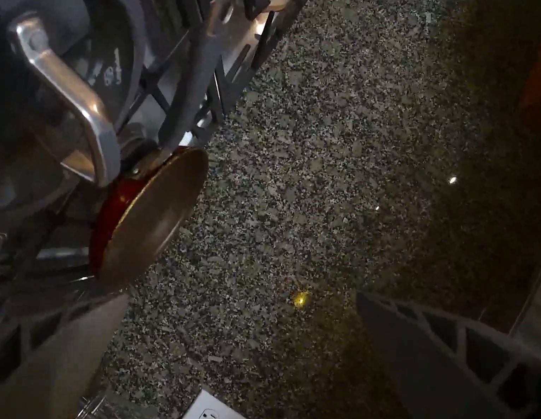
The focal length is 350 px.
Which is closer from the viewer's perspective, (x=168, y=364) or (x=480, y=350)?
(x=480, y=350)

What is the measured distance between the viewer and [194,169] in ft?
1.486

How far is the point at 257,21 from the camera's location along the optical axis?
0.458 meters

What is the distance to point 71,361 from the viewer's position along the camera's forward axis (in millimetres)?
80

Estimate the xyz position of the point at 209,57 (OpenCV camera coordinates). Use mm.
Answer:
(-40, -104, 227)

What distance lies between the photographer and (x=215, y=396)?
1.810ft

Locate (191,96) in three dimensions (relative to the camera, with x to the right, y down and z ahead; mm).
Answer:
(-58, -85, 252)

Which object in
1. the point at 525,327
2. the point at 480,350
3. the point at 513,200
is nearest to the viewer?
the point at 480,350

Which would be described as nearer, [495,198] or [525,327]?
[525,327]

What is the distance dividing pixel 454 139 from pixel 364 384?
452 millimetres

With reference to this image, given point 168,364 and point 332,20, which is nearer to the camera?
point 168,364

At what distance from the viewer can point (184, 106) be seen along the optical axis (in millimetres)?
260

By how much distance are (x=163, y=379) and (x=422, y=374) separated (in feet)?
1.910

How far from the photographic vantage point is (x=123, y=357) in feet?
1.819

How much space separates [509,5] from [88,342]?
3.023 feet

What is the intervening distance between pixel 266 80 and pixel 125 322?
1.624ft

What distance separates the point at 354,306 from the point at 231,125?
0.376 meters

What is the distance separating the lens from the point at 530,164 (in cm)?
61.1

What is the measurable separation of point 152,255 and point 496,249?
0.577m

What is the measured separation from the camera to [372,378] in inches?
22.10

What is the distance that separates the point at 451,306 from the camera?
1.895ft

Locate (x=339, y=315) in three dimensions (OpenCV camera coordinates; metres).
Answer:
(0.116, 0.175, 0.572)

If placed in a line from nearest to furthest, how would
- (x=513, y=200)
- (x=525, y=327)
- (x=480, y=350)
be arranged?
(x=480, y=350) < (x=525, y=327) < (x=513, y=200)
